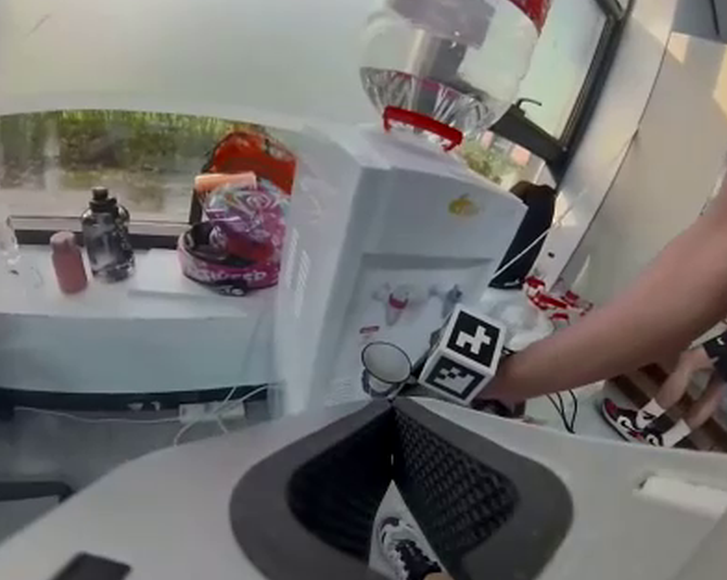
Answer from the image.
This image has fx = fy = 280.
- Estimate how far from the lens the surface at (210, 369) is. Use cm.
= 72.4
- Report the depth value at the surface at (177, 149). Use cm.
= 69.3
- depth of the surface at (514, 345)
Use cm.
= 89.6
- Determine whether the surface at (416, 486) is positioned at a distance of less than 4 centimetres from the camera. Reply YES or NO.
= NO
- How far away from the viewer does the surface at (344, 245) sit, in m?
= 0.301
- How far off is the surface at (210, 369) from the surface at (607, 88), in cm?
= 198.5
